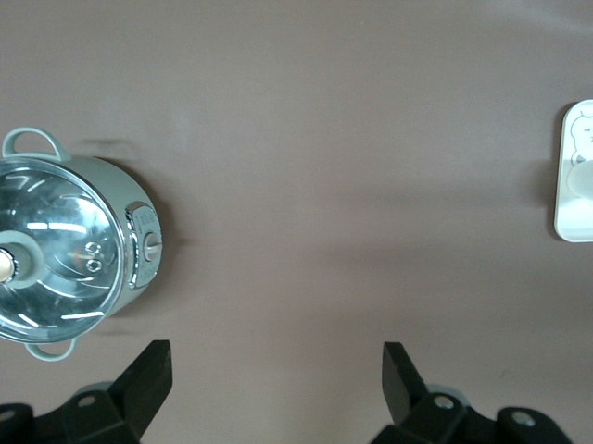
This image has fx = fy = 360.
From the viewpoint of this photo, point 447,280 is 597 millimeters away.
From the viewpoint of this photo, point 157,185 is 569 millimeters away.
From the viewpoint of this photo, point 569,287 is 600 millimeters away.
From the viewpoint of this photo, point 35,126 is 554 millimeters away.
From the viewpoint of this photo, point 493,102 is 552 millimeters away.
